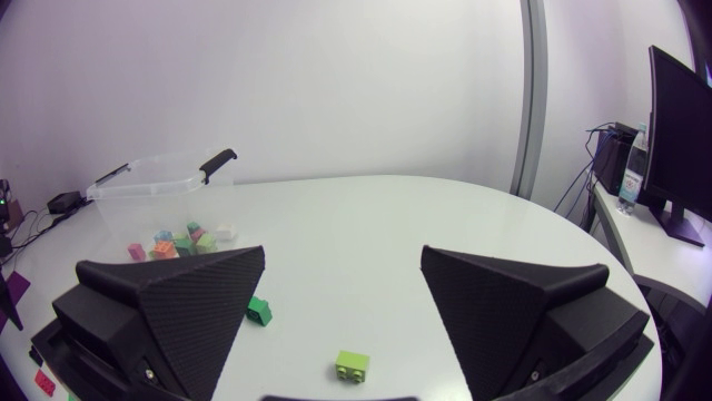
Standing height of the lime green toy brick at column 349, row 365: 3.2 centimetres
